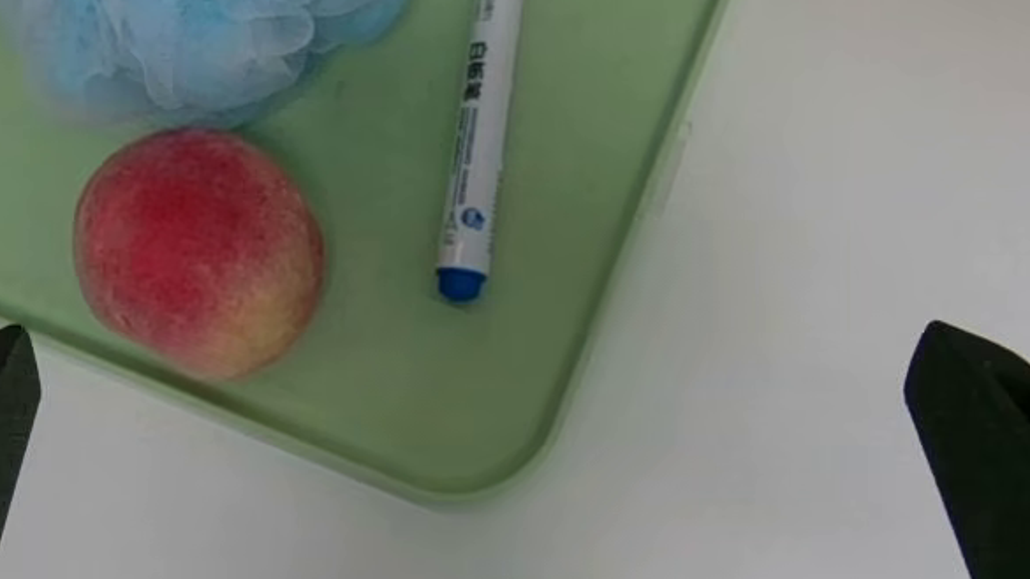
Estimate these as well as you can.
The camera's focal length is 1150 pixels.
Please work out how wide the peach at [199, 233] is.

73 millimeters.

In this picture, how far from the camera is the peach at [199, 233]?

312 millimeters.

